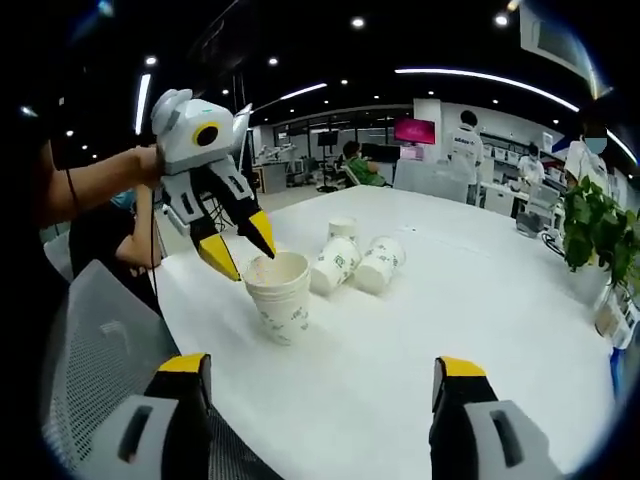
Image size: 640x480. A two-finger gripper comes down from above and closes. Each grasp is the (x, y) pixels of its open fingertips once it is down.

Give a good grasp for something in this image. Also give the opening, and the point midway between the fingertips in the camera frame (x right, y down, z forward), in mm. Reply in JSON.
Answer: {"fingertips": [[363, 252], [397, 272]], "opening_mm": 84, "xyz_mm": [99, 8, 348]}

